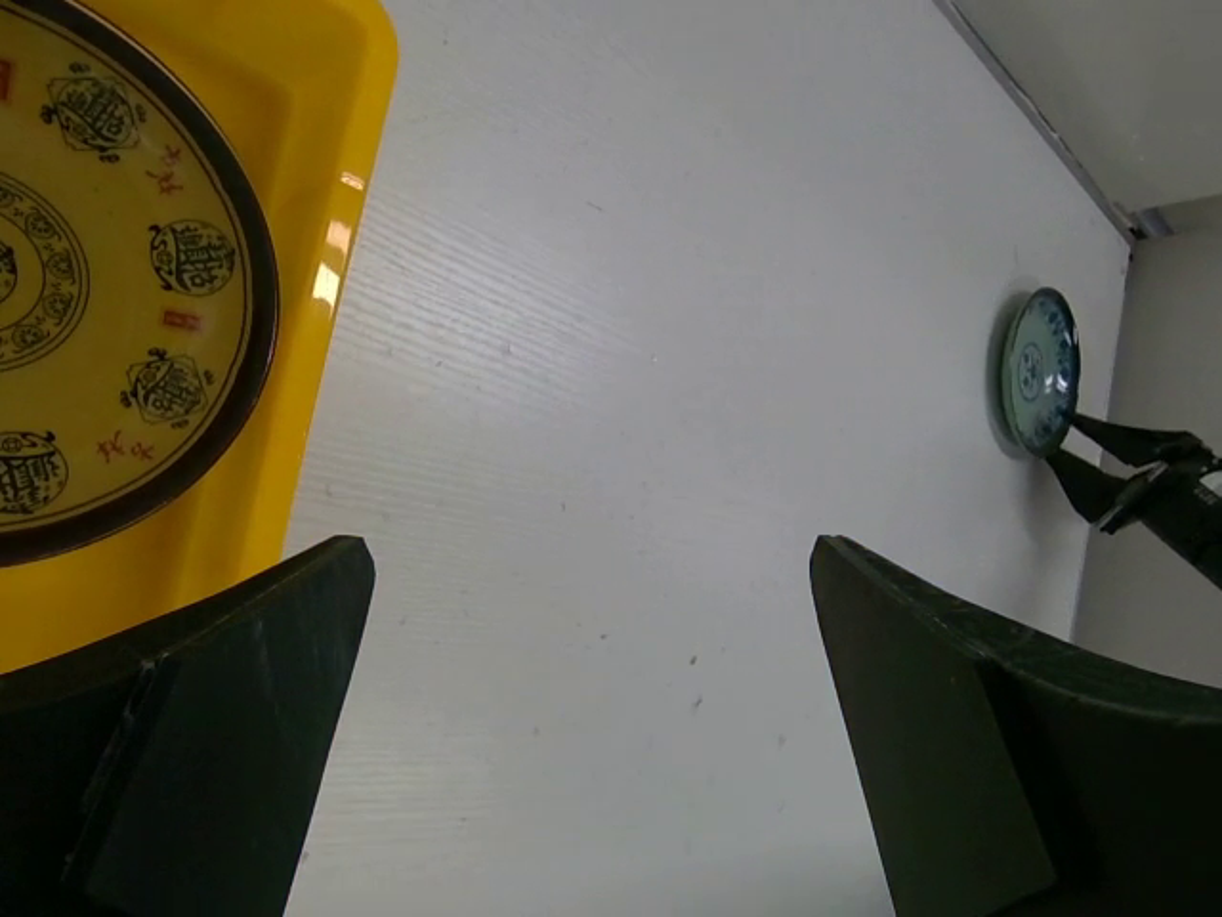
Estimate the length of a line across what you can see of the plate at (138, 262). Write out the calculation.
True span: about 12.6 cm
Edges: (139, 48), (139, 518)
Span in pixels = 518 - 48 = 470 px
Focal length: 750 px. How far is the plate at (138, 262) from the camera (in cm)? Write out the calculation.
Depth = focal length * true span / span in pixels = 750 * 12.6 / 470 = 20.1 cm
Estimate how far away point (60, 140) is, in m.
0.195
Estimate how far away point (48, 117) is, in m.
0.192
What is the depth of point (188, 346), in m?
0.215
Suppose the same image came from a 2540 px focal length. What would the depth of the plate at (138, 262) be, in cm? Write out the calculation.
Depth = focal length * true span / span in pixels = 2540 * 12.6 / 470 = 68.1 cm
